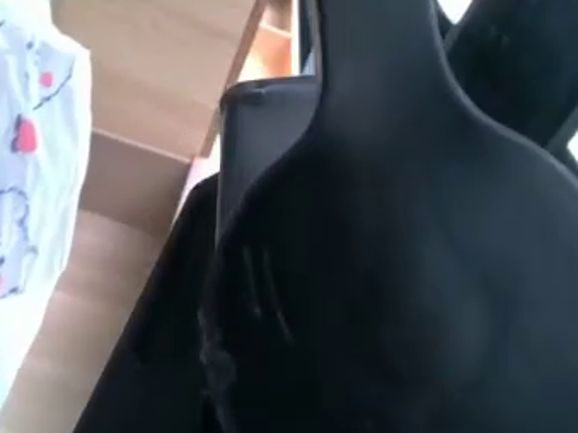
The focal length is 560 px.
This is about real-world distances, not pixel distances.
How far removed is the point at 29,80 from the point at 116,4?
0.381 metres

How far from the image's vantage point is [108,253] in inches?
32.36

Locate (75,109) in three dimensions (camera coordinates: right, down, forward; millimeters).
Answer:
(-158, -79, 405)

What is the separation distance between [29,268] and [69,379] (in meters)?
0.247

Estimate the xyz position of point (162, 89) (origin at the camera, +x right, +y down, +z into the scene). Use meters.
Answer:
(-0.183, -0.183, 0.798)

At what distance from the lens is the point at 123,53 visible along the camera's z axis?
2.528ft

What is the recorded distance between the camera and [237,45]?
769 millimetres

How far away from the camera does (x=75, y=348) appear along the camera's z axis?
0.665m

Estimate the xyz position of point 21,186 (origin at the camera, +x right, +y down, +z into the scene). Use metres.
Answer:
(-0.209, -0.023, 0.425)

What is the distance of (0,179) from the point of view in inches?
16.91

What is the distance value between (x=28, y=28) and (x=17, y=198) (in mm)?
129

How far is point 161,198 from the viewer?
2.849 ft

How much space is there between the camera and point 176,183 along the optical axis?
852 millimetres

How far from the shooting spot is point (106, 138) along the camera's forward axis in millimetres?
816

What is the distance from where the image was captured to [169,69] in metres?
0.784
